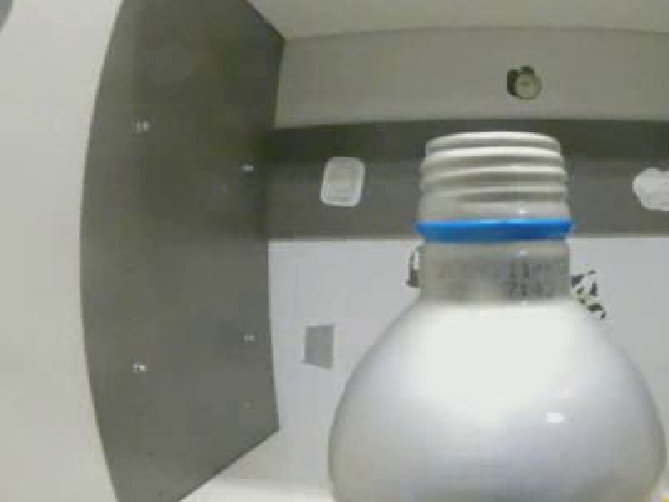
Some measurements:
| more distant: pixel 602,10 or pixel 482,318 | pixel 602,10 |
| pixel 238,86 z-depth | 16.5 inches |
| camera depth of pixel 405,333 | 3.5 inches |
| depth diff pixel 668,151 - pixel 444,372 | 12.4 inches |
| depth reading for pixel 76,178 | 9.2 inches |
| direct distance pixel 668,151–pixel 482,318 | 16.7 inches |
